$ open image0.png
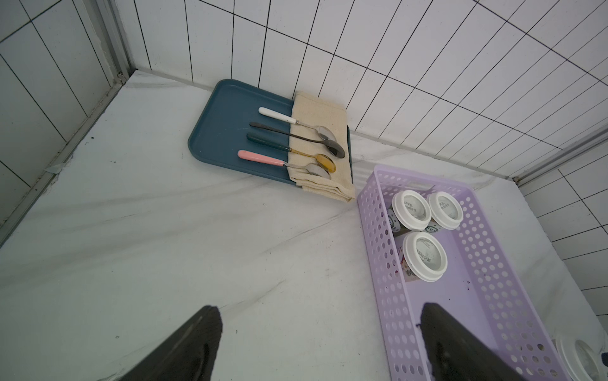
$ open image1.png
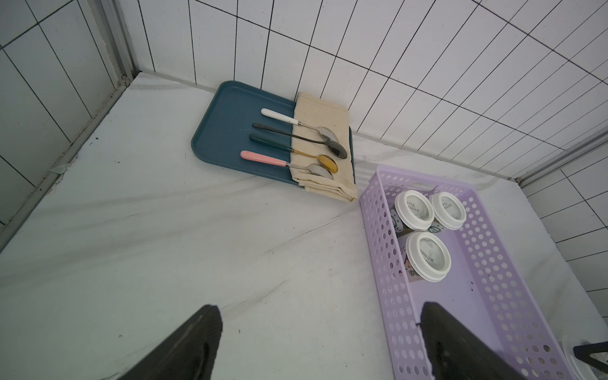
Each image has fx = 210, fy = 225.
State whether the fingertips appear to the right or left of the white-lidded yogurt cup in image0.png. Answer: left
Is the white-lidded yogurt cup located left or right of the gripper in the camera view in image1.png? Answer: right
